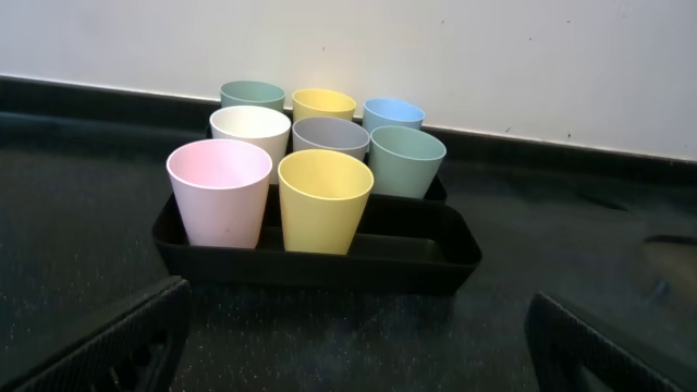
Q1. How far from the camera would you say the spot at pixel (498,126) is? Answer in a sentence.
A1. The distance between the lens and the spot at pixel (498,126) is 51.2 cm.

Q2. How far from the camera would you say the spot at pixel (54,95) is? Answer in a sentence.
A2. The distance between the lens and the spot at pixel (54,95) is 44.7 cm.

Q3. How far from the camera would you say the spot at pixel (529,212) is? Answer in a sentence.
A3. The distance between the lens and the spot at pixel (529,212) is 44.8 cm.

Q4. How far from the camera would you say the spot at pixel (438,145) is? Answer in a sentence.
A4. The distance between the lens and the spot at pixel (438,145) is 35.9 cm.

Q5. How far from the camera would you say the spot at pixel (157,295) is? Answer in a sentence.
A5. The distance between the lens and the spot at pixel (157,295) is 9.2 cm.

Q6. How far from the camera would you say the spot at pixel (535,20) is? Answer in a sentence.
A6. The distance between the lens and the spot at pixel (535,20) is 43.7 cm.

